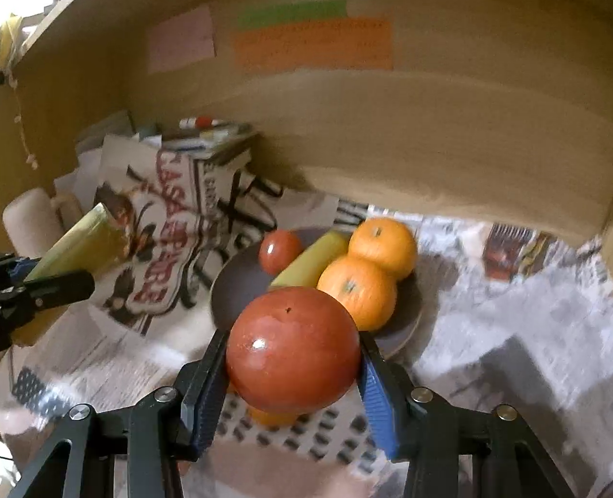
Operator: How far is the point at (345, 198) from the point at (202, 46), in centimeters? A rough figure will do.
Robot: roughly 31 cm
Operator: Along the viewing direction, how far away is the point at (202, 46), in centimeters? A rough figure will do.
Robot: It's about 34 cm away.
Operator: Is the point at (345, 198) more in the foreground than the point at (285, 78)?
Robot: no
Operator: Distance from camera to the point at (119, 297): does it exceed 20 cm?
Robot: yes
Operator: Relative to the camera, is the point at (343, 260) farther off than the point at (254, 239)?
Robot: no
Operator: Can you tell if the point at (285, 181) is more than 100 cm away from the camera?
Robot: no
